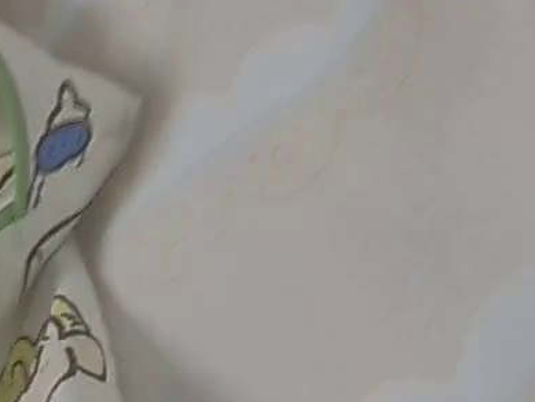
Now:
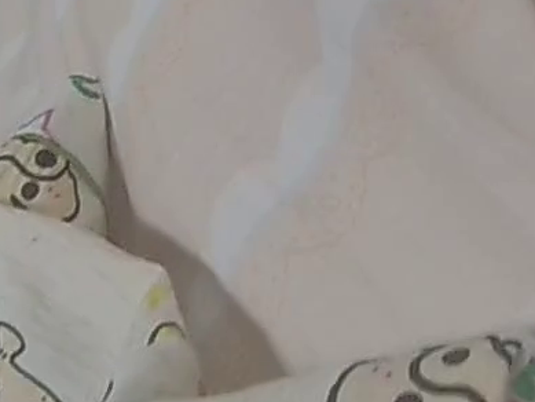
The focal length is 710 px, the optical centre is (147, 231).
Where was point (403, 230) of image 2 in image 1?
out of view
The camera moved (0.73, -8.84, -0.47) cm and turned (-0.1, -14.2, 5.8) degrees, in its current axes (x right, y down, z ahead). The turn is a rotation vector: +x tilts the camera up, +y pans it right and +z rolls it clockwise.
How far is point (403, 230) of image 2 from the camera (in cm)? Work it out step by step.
Match in image 1: out of view, so can't triangulate
Depth ≈ 15.0 cm
